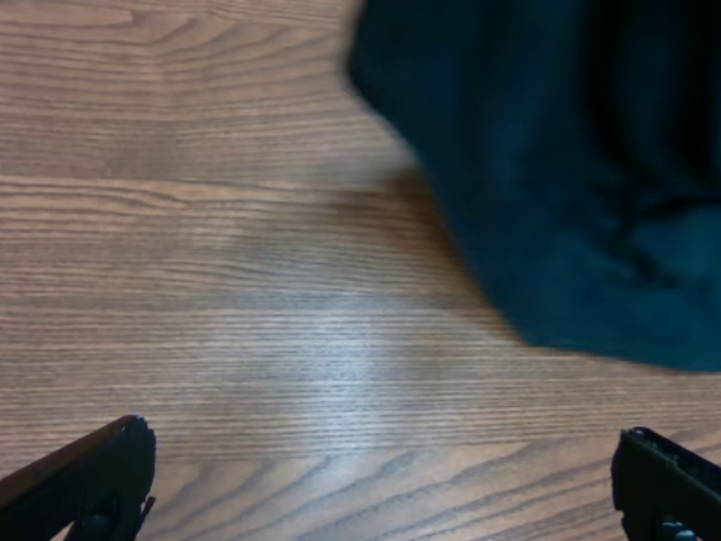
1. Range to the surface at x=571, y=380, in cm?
29.9 centimeters
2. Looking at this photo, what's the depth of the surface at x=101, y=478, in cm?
8.2 centimeters
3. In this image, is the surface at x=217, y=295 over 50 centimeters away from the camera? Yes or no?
no
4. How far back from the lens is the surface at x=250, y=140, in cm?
31.4 centimeters
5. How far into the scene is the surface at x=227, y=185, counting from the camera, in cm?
30.3 centimeters
